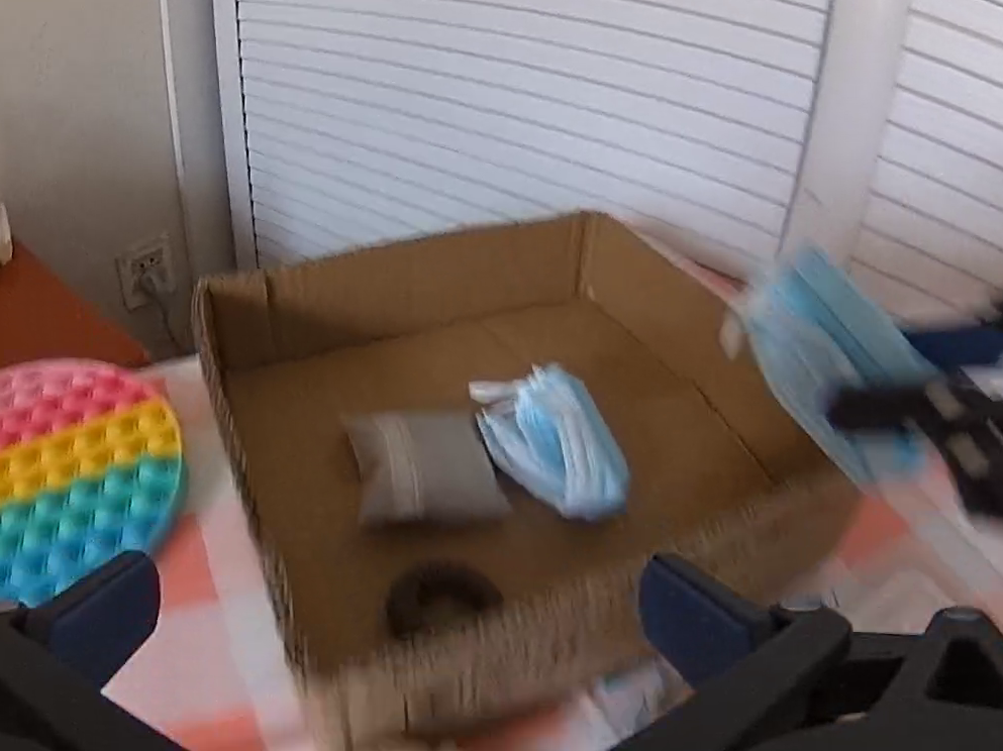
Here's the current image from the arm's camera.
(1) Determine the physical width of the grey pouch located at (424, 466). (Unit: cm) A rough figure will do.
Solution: About 6 cm.
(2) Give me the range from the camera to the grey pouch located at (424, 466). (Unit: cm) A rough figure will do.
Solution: About 32 cm.
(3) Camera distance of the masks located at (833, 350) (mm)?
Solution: About 216 mm.
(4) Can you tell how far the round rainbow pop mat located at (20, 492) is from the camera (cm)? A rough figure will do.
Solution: About 34 cm.
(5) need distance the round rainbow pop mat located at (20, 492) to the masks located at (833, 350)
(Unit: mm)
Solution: About 363 mm.
